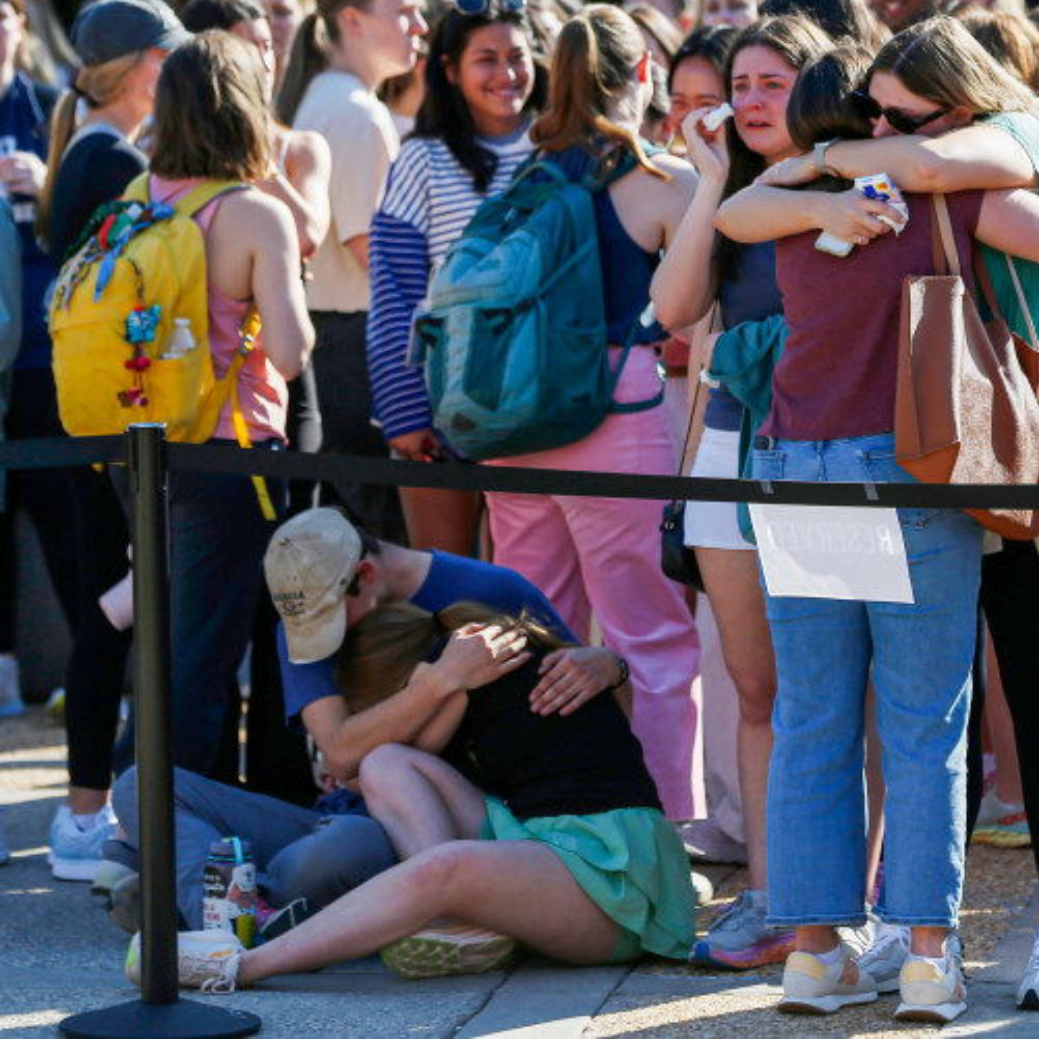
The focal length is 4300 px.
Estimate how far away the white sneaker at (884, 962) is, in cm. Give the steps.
Edges: (897, 925), (879, 992)
Actual size across the view ≈ 14.6 cm
Size in pixels = √((897 − 879)² + (992 − 925)²) = 69 px
Depth = focal length × actual size / size in pixels = 4300 × 14.6 / 69 = 909.9 cm
